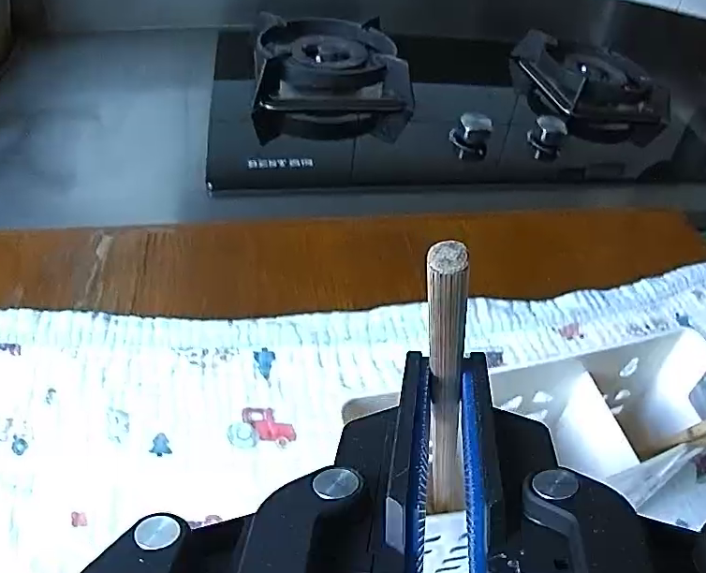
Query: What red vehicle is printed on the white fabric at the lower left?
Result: A tractor
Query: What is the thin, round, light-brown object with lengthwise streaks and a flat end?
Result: A wooden stick
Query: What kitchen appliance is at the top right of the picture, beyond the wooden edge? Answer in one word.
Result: Stove
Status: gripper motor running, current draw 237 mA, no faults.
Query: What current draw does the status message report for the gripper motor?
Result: The gripper motor is drawing 237 mA.
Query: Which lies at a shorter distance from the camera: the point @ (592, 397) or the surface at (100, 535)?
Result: Between the point @ (592, 397) and the surface at (100, 535), the one that comes first in depth is the point @ (592, 397).
